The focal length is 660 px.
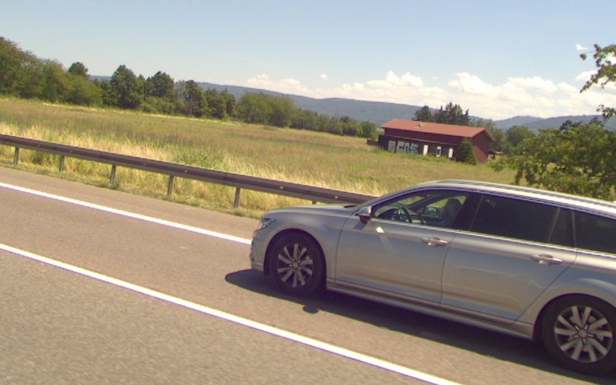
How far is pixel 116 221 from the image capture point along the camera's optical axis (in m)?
10.8

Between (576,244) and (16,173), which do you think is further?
(16,173)

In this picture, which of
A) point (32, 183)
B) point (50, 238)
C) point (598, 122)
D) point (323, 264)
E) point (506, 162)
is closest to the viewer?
point (323, 264)

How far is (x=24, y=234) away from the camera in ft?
27.6

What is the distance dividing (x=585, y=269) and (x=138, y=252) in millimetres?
5146

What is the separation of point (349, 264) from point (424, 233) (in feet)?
2.80

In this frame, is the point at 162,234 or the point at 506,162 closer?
the point at 162,234

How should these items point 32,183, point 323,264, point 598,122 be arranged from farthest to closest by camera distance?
point 598,122
point 32,183
point 323,264

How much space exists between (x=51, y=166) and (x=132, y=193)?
6621mm

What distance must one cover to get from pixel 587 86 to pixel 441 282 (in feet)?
65.3

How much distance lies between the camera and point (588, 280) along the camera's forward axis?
222 inches

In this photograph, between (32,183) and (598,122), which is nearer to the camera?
(32,183)

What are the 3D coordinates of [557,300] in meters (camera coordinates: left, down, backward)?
(-2.09, 0.87, -5.70)

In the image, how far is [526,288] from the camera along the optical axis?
19.1ft

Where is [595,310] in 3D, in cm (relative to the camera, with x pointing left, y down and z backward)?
(-235, 92, -558)

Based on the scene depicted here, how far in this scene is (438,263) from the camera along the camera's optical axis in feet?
20.3

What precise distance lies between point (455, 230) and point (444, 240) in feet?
0.44

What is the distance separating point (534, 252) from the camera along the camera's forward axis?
586cm

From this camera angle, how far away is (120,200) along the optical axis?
13929 mm

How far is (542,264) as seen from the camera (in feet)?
19.0

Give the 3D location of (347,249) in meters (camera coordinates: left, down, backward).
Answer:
(-0.39, 0.54, -6.67)

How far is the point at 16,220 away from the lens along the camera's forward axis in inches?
374

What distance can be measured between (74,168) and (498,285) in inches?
665
